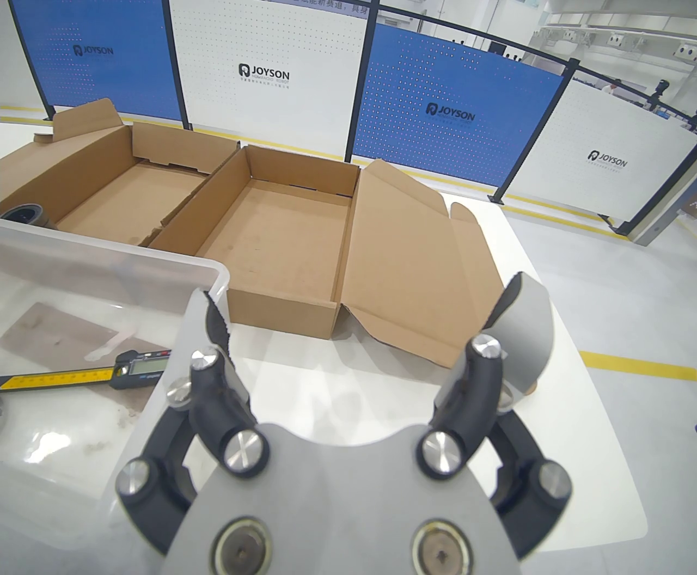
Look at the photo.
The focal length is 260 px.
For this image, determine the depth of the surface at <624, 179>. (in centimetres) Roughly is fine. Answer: 214 centimetres
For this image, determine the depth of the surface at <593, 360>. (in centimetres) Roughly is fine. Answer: 129 centimetres
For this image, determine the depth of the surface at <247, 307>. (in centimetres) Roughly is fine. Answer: 28 centimetres
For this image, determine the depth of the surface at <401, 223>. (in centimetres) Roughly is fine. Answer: 41 centimetres
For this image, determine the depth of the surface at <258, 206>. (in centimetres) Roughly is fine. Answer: 45 centimetres
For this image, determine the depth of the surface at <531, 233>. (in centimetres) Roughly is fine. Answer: 206 centimetres
